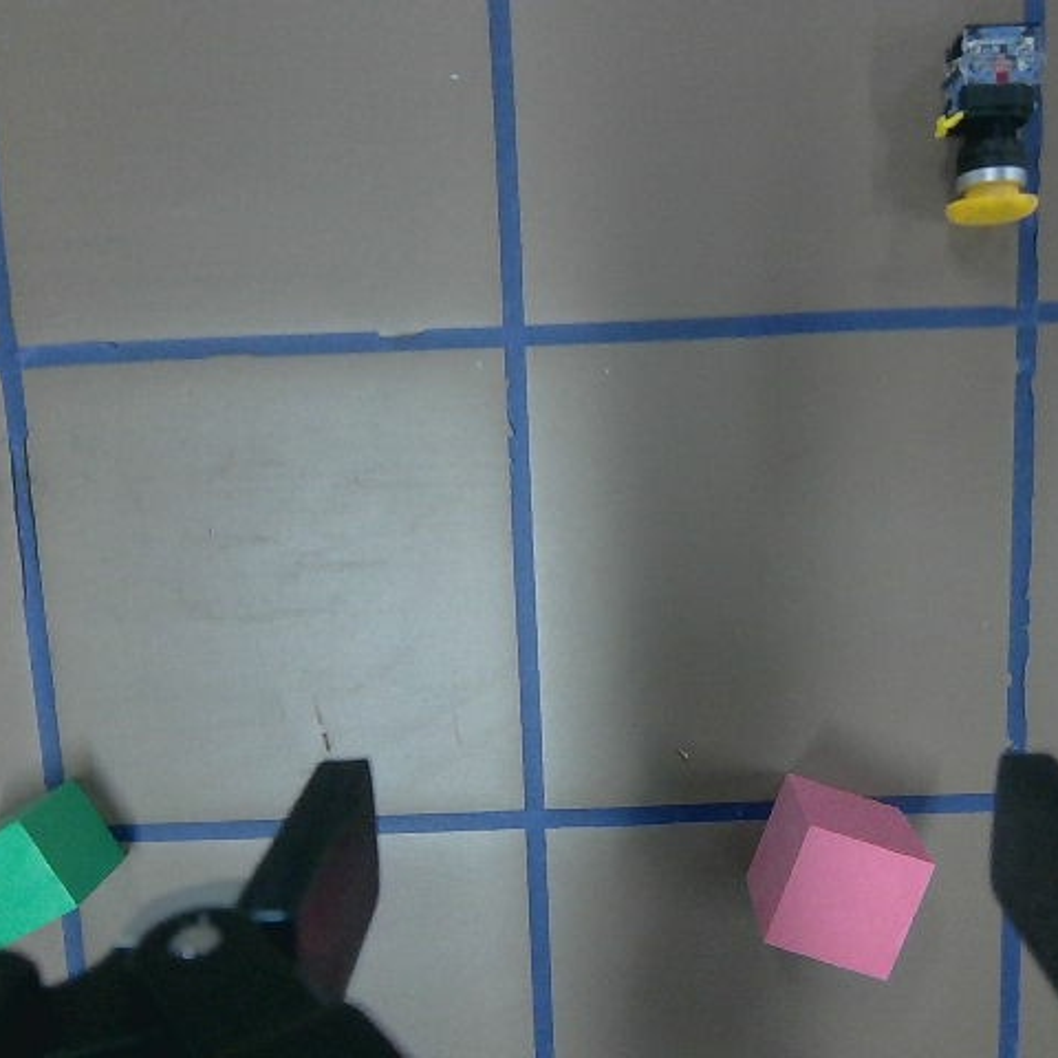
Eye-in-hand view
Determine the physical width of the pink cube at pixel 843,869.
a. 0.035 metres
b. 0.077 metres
b.
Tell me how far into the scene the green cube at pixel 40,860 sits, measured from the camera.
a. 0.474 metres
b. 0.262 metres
a.
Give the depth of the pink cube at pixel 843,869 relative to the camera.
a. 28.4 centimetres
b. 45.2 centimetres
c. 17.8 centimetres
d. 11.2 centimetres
b.
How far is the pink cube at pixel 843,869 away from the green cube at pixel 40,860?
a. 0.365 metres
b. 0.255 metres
a.
